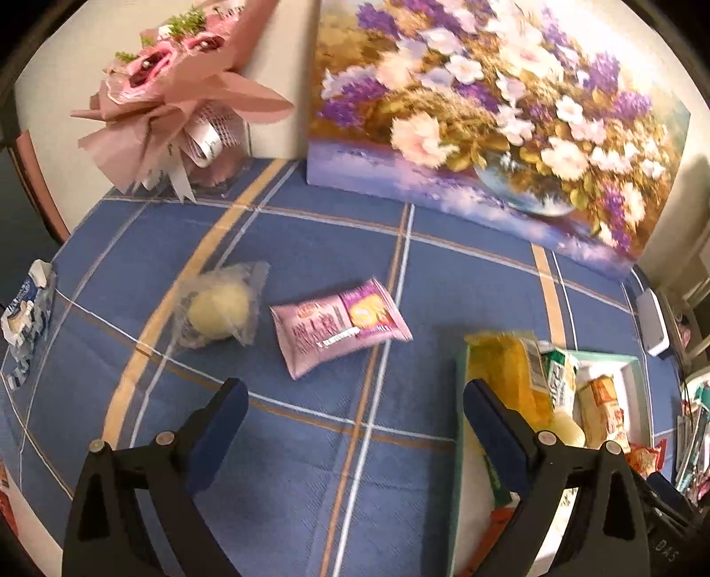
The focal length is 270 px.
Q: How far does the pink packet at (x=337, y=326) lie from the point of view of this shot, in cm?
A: 21.2 centimeters
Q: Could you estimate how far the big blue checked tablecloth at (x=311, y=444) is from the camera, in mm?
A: 191 millimeters
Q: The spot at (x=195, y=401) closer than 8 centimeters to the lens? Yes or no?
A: no
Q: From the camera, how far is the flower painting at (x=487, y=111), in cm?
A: 24.3 centimeters
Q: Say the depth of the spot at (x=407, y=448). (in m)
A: 0.193 meters
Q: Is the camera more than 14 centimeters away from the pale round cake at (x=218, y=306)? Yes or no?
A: yes
